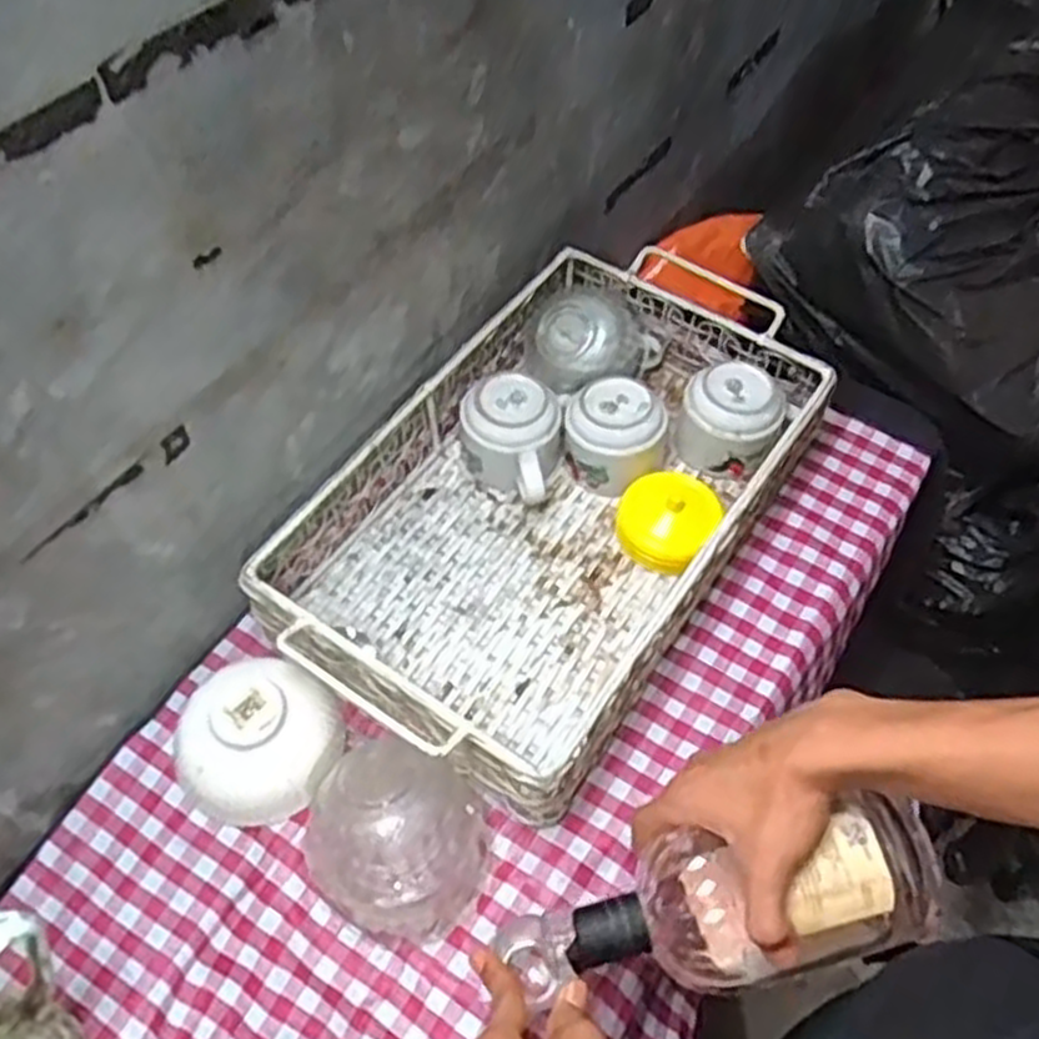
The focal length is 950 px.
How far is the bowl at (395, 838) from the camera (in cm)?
57.5
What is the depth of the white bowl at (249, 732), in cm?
61.5
